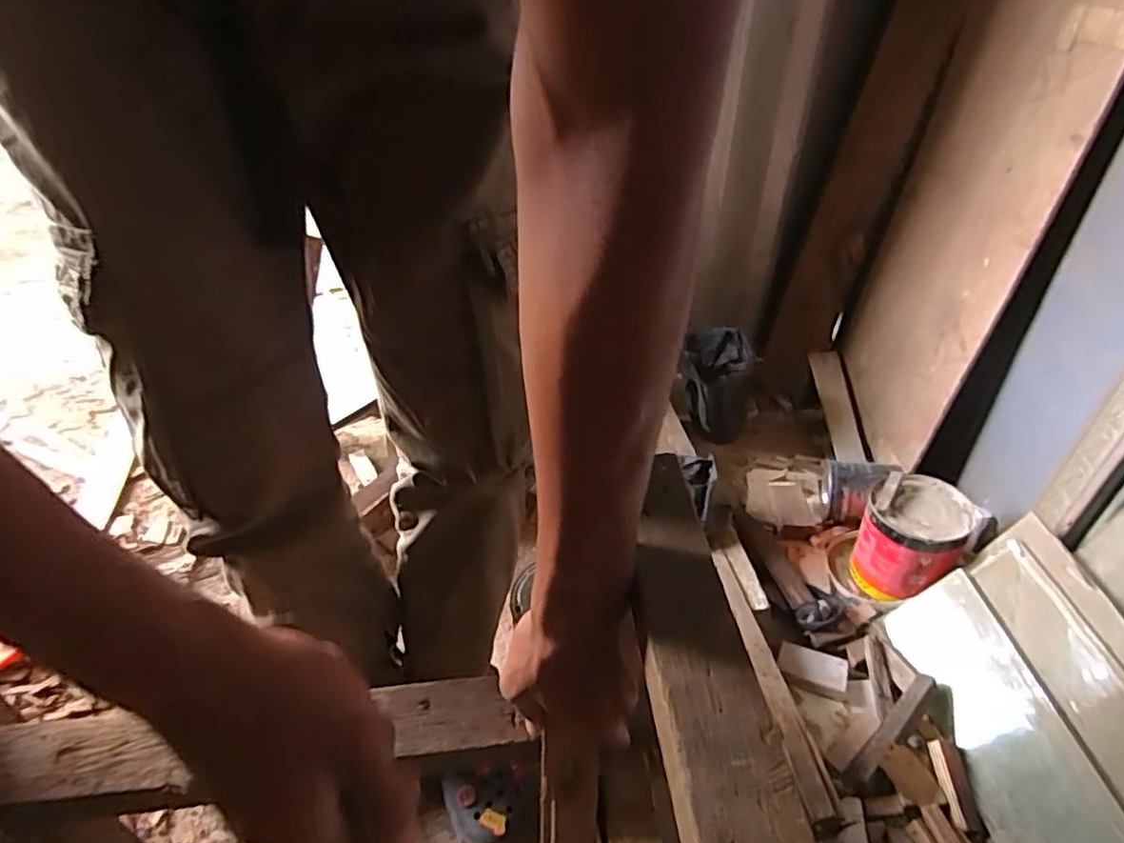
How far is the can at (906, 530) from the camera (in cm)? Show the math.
Endpoints: (929, 476), (889, 604)
Actual size ≈ 22.1 cm
Size in pixels = √((929 − 889)² + (604 − 476)²) = 134 px
Focal length ≈ 640 px
Distance from the camera = focal length × actual size / size in pixels = 640 × 22.1 / 134 = 105.6 cm
